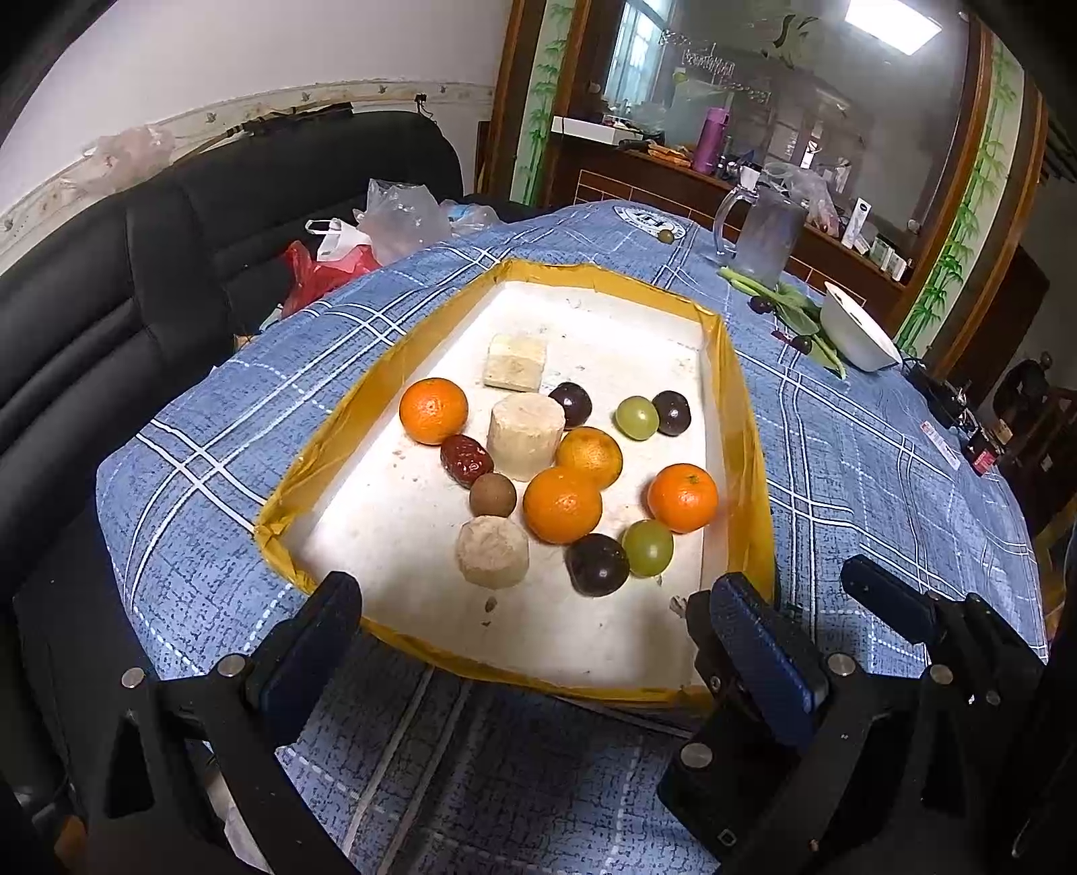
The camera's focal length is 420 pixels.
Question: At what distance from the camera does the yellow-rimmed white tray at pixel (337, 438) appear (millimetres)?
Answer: 169 millimetres.

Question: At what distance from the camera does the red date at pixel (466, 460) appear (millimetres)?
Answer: 190 millimetres.

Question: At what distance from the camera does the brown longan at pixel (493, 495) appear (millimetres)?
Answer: 177 millimetres.

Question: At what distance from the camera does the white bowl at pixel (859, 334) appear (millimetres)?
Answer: 370 millimetres.

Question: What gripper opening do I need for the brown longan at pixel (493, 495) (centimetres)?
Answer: 2 centimetres.

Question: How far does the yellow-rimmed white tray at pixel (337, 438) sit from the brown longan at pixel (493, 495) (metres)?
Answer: 0.07 metres.

